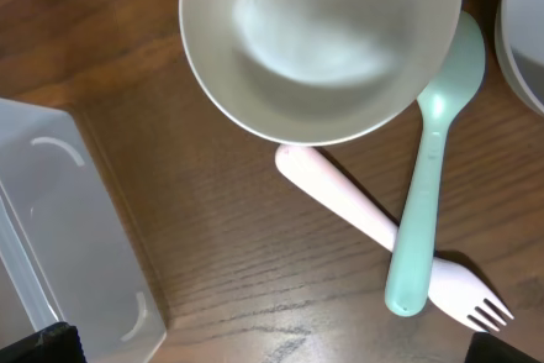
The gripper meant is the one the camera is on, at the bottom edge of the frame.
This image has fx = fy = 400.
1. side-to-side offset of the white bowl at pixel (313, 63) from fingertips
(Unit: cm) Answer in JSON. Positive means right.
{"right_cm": 2.4}
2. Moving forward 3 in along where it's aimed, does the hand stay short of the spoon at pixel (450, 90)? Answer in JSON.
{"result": true}
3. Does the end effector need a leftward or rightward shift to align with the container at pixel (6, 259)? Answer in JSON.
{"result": "left"}
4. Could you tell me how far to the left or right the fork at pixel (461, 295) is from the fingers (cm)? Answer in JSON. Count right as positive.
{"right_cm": 10.4}
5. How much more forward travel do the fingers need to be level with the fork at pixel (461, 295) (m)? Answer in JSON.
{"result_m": 0.107}
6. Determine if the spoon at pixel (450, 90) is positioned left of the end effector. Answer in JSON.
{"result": false}
